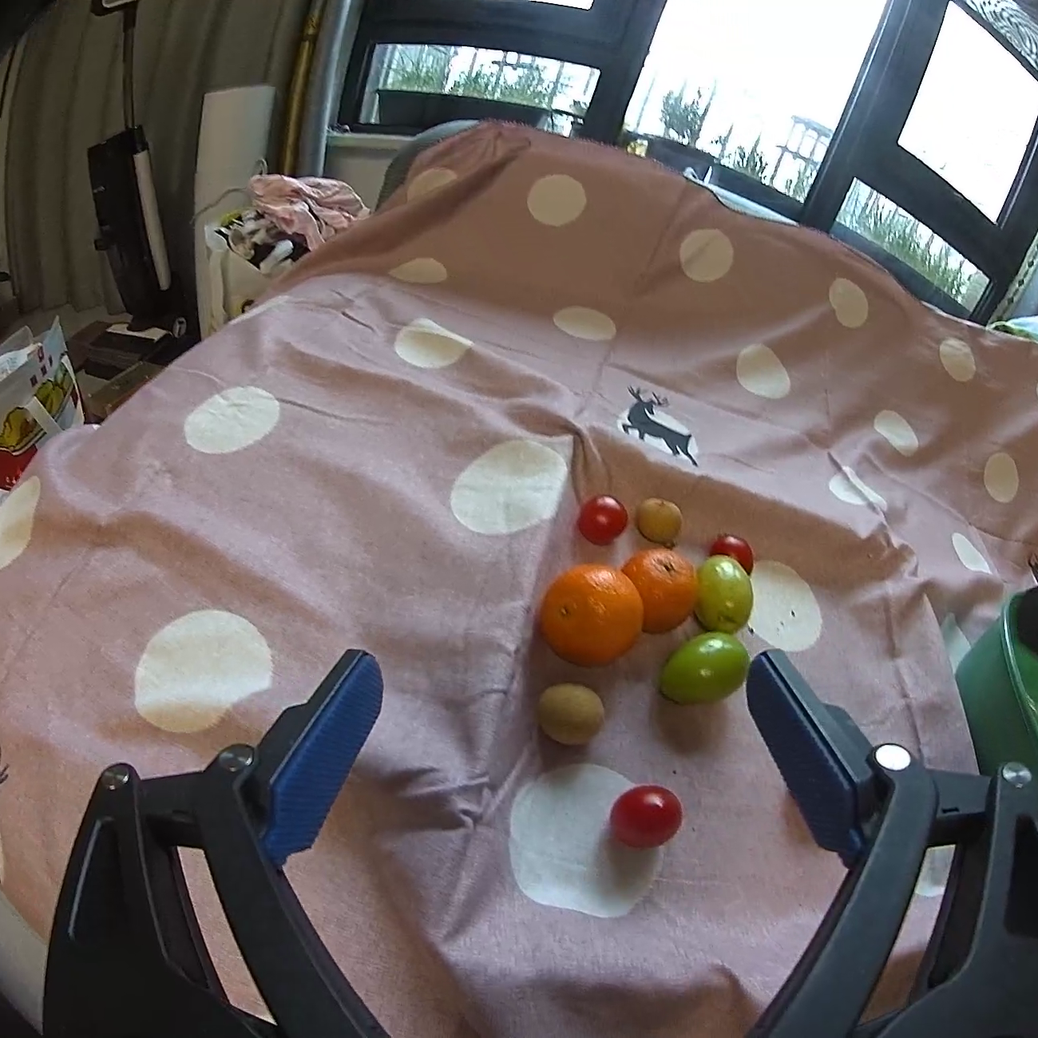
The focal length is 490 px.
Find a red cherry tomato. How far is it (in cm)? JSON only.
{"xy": [647, 816], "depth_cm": 15.3}
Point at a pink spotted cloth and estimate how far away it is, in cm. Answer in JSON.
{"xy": [371, 466], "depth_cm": 26.2}
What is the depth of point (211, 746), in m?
0.135
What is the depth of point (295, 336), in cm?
32.5
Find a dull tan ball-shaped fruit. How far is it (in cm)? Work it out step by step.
Location: (571, 711)
Endpoints: (537, 714), (604, 714)
Apparent size = 604 - 537 = 67 px
True size ≈ 2.6 cm
Depth = focal length · true size / apparent size = 490 · 2.6 / 67 = 19.0 cm
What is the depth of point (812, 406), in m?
0.466
